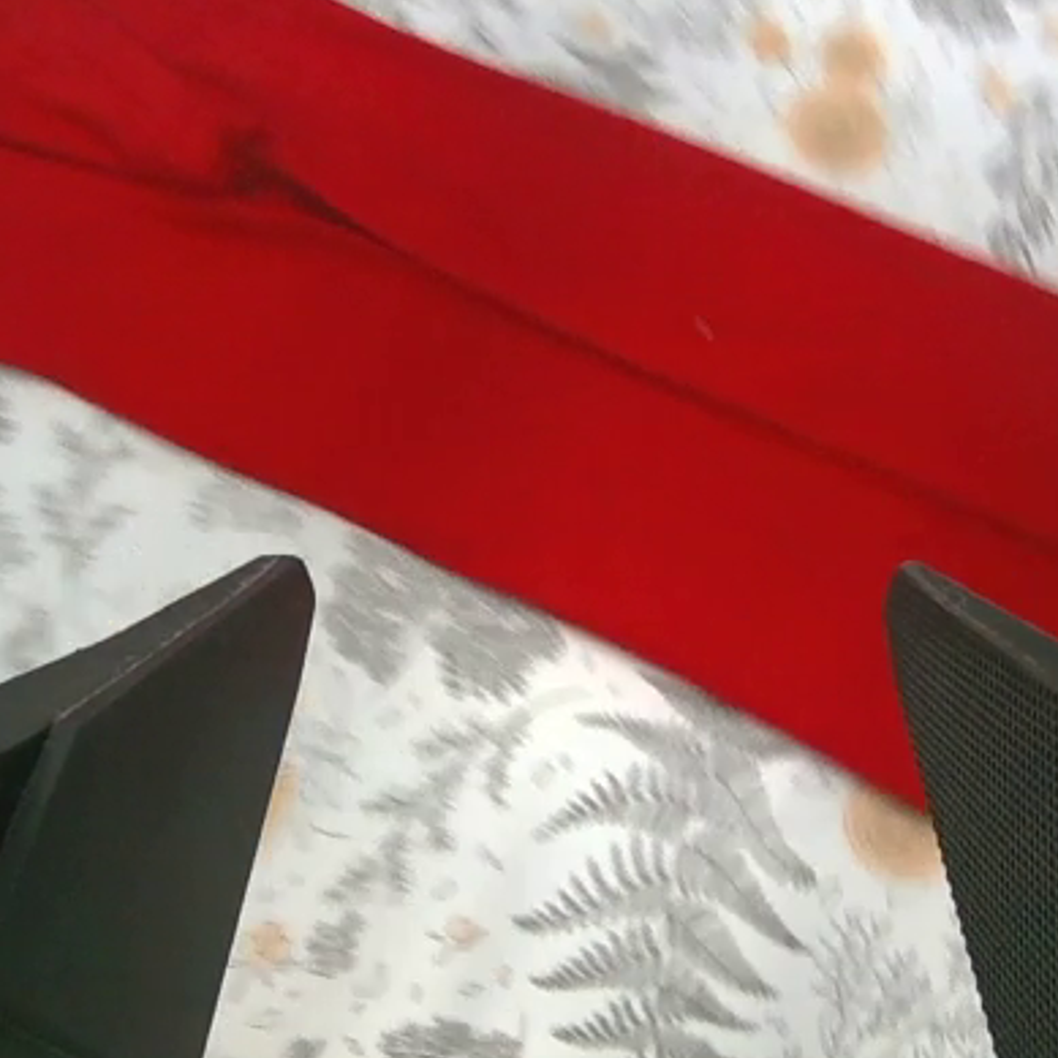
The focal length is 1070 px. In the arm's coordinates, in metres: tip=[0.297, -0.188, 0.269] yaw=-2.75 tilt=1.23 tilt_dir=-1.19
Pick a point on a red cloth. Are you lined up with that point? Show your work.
Red cloth: pixel (594, 363)
Going straight down, the gripper lands at: (578, 749)
Offset right in the picture ≈ 0.004 m
Offset up in the picture ≈ 0.150 m
Picture right, in the arm's axes = (cos(yaw), sin(yaw)) = (cos(-2.75), sin(-2.75)) = (-0.924, -0.382)
Picture up, in the arm's axes = (-sin(yaw), cos(yaw)) = (0.382, -0.924)
Move = offset right · picture right + offset up · picture up = 0.004 · (-0.924, -0.382) + 0.150 · (0.382, -0.924) = (0.054, -0.140) m
Target = tip + move = (0.297, -0.188) + (0.054, -0.140) = (0.351, -0.328) m
Length of the move = √(0.054² + (-0.140)²) = 0.150 m
Lined up (within 0.02 m)? 0.150 ≥ 0.02, so no
